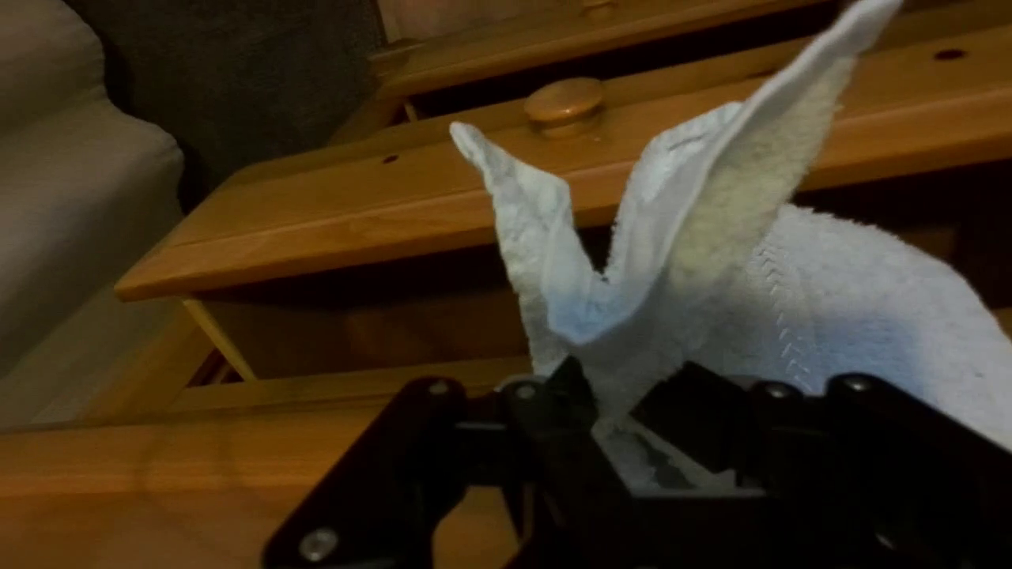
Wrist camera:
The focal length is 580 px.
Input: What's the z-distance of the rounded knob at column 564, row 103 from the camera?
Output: 29.6 cm or so.
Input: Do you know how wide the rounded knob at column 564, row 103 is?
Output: 3.9 cm
